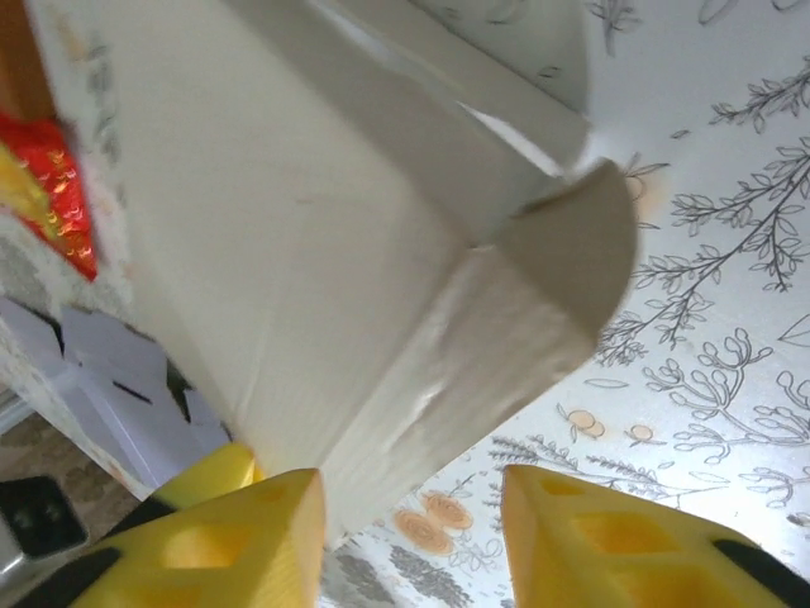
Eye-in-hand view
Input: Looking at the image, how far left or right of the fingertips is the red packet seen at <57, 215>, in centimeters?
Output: Left by 19.9 centimeters
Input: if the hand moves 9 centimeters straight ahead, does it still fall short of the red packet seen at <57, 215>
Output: Yes
